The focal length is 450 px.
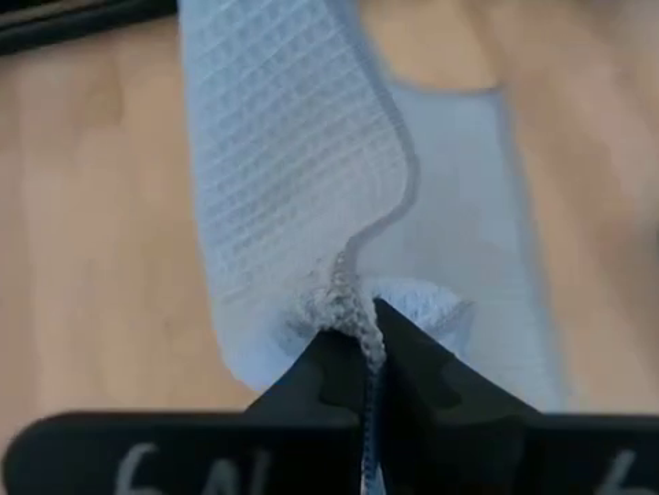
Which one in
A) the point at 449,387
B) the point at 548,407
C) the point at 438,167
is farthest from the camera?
the point at 438,167

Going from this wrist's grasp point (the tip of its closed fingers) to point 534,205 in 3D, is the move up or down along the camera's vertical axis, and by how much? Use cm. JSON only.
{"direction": "up", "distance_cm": 5.3}

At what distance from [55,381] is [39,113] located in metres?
0.244

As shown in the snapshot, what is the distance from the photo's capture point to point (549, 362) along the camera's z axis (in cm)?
32.1

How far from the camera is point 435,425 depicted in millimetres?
57

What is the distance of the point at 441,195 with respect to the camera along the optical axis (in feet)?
1.211

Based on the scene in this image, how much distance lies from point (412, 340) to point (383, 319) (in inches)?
0.43

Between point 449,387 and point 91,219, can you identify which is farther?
point 91,219

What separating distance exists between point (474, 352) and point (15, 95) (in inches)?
18.22

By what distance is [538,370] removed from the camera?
320 millimetres

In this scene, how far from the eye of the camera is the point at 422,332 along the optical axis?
3.29 inches

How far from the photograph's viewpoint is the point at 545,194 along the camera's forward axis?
14.44 inches

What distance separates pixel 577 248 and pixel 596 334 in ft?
0.223

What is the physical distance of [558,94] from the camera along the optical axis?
1.310 ft

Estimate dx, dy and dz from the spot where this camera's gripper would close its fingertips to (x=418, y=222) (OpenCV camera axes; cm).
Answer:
(6.2, -4.0, 25.2)

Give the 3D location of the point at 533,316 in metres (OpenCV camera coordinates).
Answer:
(0.153, 0.052, 0.333)

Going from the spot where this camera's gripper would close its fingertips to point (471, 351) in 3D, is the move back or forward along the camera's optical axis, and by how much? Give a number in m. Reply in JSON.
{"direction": "forward", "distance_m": 0.216}

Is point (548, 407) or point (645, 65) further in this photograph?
point (645, 65)

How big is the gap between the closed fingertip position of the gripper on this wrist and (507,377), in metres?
0.251

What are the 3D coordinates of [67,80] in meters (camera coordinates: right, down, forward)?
(-0.246, -0.157, 0.413)

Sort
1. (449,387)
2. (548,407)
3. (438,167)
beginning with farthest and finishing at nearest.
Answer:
(438,167) → (548,407) → (449,387)

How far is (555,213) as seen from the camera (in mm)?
361

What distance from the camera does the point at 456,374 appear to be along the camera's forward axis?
67 millimetres

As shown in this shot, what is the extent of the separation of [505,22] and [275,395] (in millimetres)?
471

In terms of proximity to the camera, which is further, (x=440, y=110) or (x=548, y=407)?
(x=440, y=110)

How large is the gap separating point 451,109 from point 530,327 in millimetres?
200

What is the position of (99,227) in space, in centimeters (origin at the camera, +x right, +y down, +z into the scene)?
(-19.0, -1.6, 36.5)
